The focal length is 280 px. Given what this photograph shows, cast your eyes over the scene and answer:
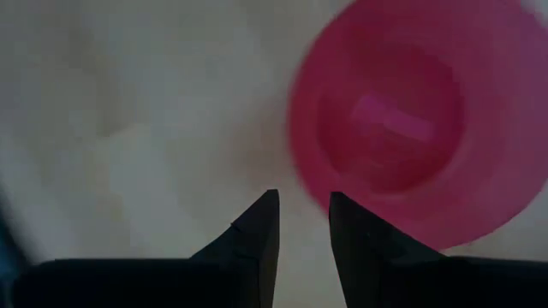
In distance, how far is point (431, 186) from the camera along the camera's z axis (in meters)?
0.173

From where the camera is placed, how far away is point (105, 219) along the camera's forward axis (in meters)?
0.194

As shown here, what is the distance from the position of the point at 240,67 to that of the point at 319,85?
0.049m

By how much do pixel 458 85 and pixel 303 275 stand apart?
0.508 feet

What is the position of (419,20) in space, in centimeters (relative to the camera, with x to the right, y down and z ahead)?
(8.1, -7.6, 15.6)

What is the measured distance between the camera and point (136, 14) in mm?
167

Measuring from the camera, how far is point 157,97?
0.176 metres

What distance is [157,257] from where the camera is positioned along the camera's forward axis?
0.650 ft

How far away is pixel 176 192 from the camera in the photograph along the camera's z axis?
0.614ft

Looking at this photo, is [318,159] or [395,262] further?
[318,159]

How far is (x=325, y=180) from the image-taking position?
0.584 feet

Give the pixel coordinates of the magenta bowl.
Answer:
(411, 120)

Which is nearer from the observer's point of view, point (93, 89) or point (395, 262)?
point (395, 262)

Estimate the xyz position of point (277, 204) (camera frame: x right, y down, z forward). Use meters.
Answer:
(0.000, 0.017, 0.096)

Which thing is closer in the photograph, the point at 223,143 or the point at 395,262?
the point at 395,262

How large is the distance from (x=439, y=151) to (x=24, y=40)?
267mm

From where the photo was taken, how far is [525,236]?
6.92 inches

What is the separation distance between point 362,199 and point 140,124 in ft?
0.494
